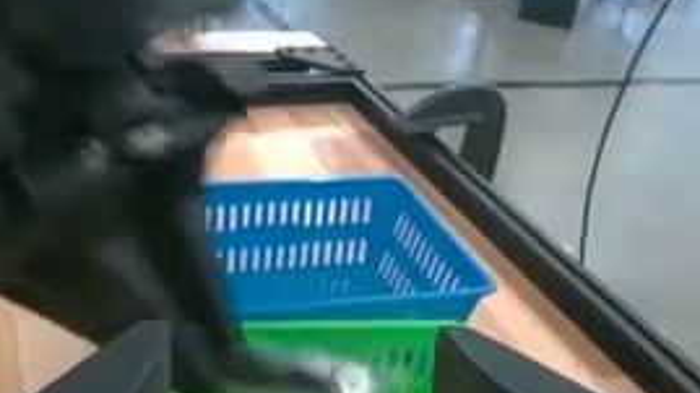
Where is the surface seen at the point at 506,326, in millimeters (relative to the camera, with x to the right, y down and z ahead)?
(82, 71, 471)

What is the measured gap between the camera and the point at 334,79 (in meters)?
0.718

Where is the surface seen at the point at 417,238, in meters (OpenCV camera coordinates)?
(0.034, 0.022, 0.461)

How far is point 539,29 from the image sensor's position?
13.331 feet

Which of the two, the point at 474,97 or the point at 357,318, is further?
the point at 474,97

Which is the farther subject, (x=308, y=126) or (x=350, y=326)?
(x=308, y=126)

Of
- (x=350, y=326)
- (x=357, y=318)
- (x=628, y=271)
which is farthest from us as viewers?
(x=628, y=271)

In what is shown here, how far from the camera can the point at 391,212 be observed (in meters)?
0.480

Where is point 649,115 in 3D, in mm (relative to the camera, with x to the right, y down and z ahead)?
(1089, -297, 3289)

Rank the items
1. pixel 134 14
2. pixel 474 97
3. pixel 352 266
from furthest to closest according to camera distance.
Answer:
pixel 474 97, pixel 352 266, pixel 134 14

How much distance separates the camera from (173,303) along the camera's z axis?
252 millimetres

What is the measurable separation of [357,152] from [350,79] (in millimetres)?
107

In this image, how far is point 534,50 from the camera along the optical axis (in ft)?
12.387

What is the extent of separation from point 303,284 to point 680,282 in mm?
1968

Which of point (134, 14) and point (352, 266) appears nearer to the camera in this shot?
point (134, 14)

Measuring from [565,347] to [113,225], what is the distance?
29.9 centimetres

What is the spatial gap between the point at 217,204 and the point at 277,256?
47 millimetres

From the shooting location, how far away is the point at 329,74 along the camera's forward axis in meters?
0.725

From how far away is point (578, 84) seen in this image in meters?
3.483

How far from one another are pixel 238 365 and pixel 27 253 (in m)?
0.073

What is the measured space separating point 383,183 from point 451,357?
37.5cm

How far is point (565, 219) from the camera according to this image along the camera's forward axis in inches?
96.45

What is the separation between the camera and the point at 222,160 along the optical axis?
593mm
